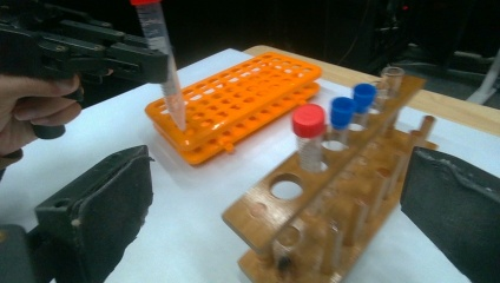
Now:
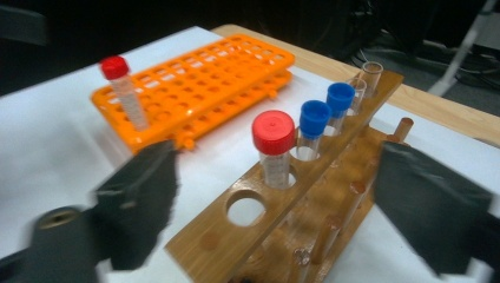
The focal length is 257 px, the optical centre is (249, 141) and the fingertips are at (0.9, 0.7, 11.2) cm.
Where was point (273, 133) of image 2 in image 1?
[308, 120]
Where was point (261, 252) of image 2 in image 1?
[297, 237]
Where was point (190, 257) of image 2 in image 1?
[243, 221]
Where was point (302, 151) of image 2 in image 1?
[332, 144]
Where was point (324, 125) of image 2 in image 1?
[350, 118]
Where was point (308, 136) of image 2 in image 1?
[336, 126]
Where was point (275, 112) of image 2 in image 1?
[309, 105]
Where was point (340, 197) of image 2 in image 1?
[368, 189]
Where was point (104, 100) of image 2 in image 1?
[156, 112]
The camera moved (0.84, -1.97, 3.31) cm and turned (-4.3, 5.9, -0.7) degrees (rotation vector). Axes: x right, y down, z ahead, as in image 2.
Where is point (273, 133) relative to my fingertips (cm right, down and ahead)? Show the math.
In image 1: (308, 120)
Lens distortion: small
Without the rotation = (308, 120) rotated by (4.3, -5.9, 0.7) degrees = (281, 102)
Disparity in y = 102 - 133 = -31 px
Pixels from centre = 102 - 141 = -39 px
Depth = (focal length * move down - pixels from centre * move ahead) / disparity = (257 * (-1.97) - (-39) * 3.31) / (-31) = (-506.29 - (-129.09)) / (-31) = -377.2 / (-31) = 12.2 cm
Right of the camera = (x - centre x) * depth / focal length = (273 - 249) * 12.2 / 257 = 1.1 cm
Down from the camera = (y - centre y) * depth / focal length = (133 - 141) * 12.2 / 257 = -0.4 cm
From the fingertips = (right, down, depth) - fingertips = (1.1, -0.4, 12.2) - (0.9, 0.7, 11.2) = (0.2, -1.1, 1.0) cm
If I closed now, would that point be between the fingertips? maybe
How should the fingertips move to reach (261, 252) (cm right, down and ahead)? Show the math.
In image 1: (297, 237)
Lens distortion: small
Without the rotation = (297, 237) rotated by (4.3, -5.9, 0.7) degrees = (268, 215)
Disparity in y = 215 - 252 = -37 px
Pixels from centre = 215 - 141 = 74 px
Depth = (focal length * move down - pixels from centre * move ahead) / disparity = (257 * (-1.97) - 74 * 3.31) / (-37) = (-506.29 - 244.94) / (-37) = -751.23 / (-37) = 20.3 cm
Right of the camera = (x - centre x) * depth / focal length = (261 - 249) * 20.3 / 257 = 0.9 cm
Down from the camera = (y - centre y) * depth / focal length = (252 - 141) * 20.3 / 257 = 8.8 cm
From the fingertips = (right, down, depth) - fingertips = (0.9, 8.8, 20.3) - (0.9, 0.7, 11.2) = (0.0, 8.1, 9.1) cm
If I closed now, would that point be between the fingertips? no
